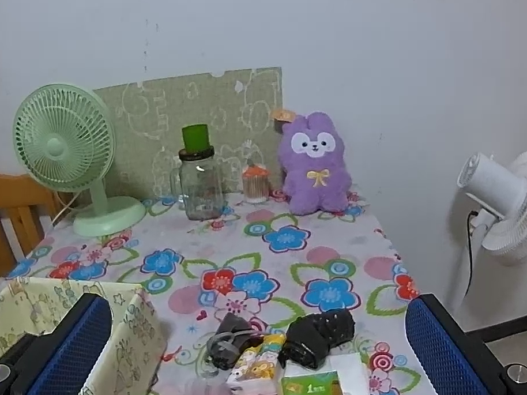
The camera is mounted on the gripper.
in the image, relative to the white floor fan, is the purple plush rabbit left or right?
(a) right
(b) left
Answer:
b
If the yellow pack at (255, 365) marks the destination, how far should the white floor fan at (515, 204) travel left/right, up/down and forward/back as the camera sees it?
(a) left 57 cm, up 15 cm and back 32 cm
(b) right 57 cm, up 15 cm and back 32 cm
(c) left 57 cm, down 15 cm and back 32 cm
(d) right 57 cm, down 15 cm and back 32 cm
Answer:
c
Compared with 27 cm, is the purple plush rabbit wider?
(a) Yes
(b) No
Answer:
b
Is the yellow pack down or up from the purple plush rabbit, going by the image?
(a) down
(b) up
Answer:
a
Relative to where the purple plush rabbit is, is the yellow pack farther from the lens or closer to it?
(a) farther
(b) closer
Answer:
b
